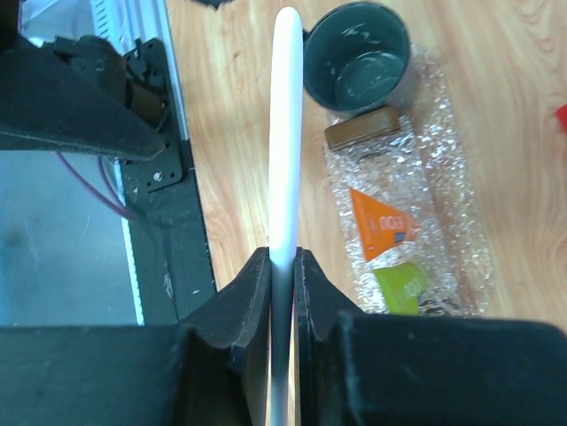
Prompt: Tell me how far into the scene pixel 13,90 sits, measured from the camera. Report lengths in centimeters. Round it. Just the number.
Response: 14

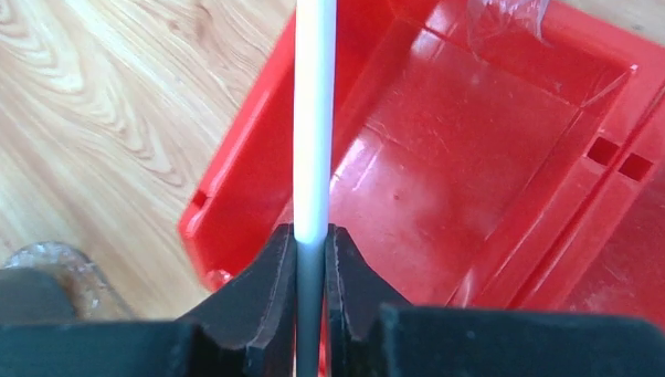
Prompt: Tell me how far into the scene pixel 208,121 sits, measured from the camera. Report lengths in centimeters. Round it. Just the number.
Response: 28

